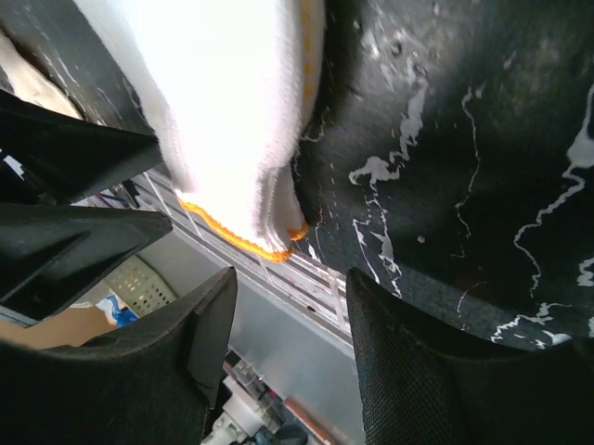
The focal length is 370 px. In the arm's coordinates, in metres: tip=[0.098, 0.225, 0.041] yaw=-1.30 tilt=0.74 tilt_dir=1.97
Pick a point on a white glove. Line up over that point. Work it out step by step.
White glove: pixel (232, 101)
Spot straight below the gripper: (338, 229)
Gap right in the image ≈ -0.033 m
Gap up in the image ≈ 0.062 m
Image right, in the arm's axes = (cos(yaw), sin(yaw)) = (cos(-1.30), sin(-1.30)) = (0.267, -0.964)
Image up, in the arm's axes = (-sin(yaw), cos(yaw)) = (0.964, 0.267)
Move = gap right × image right + gap up × image up = -0.033 × (0.267, -0.964) + 0.062 × (0.964, 0.267) = (0.051, 0.048) m
Goal = tip + move = (0.098, 0.225) + (0.051, 0.048) = (0.149, 0.273) m
Distance to move = √(0.051² + 0.048²) = 0.070 m
Lined up to begin with (within 0.02 m)? 0.070 ≥ 0.02, so no
